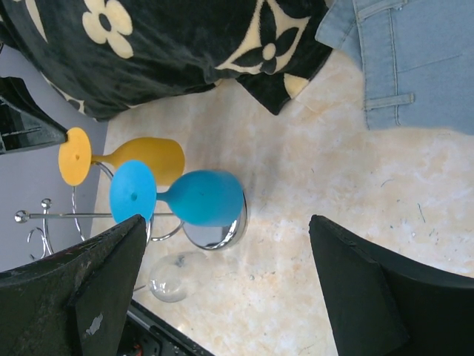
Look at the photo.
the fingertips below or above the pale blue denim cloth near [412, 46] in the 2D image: below
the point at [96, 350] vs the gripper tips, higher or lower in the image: lower
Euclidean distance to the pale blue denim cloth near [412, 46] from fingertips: 35 centimeters
